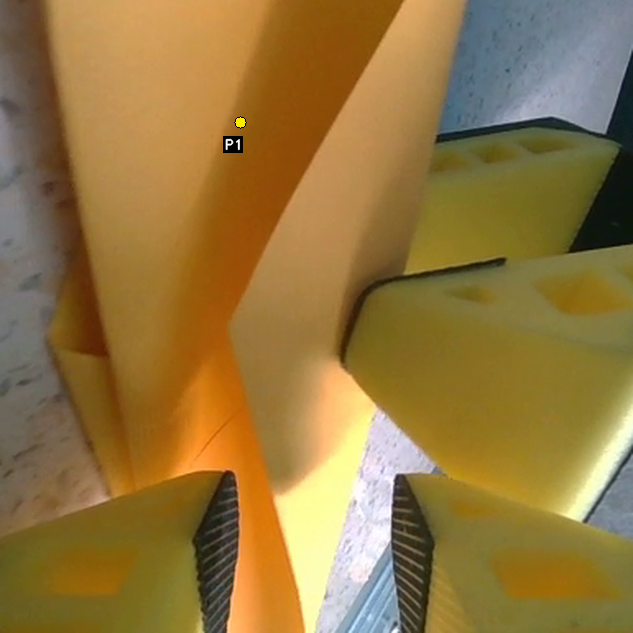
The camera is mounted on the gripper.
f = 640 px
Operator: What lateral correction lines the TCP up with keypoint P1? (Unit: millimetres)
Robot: 9 millimetres to the left
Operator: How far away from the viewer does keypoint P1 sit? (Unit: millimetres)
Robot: 78 millimetres
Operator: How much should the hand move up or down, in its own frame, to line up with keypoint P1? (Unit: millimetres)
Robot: 53 millimetres up
